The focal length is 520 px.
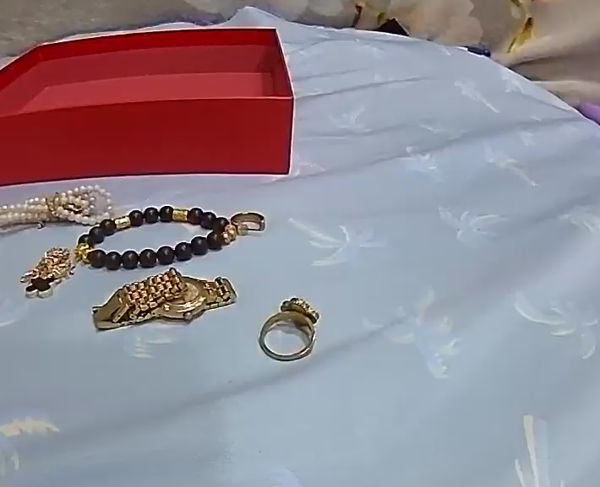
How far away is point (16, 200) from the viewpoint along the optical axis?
28.5 cm

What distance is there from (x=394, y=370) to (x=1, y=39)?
2.210ft

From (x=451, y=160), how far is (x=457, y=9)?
373 mm

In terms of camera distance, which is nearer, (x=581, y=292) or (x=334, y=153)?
(x=581, y=292)

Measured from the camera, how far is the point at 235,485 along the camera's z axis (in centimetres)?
13.6

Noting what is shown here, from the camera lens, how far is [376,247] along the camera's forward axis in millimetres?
256

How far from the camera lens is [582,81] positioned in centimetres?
62.0

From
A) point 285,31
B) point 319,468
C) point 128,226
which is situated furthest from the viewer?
point 285,31

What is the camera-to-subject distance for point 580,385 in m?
0.186

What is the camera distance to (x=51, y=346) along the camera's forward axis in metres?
0.181

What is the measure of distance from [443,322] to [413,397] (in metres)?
0.046

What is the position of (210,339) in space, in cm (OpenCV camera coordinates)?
(-3.3, 3.6, 19.0)

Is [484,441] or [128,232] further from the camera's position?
[128,232]

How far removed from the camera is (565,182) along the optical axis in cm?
38.2

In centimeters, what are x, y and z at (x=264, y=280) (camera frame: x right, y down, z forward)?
(-1.5, 1.6, 22.5)

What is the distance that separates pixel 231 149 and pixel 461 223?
0.456ft

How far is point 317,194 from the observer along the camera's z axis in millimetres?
301

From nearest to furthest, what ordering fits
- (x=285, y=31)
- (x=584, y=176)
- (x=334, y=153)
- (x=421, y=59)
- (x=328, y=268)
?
(x=328, y=268) → (x=334, y=153) → (x=584, y=176) → (x=421, y=59) → (x=285, y=31)

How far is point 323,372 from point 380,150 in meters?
0.229

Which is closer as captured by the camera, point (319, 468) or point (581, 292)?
point (319, 468)

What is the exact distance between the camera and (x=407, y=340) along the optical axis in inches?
7.73

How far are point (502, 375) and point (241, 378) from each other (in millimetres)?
99

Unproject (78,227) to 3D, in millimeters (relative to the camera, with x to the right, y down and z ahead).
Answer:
(-115, -13, 259)
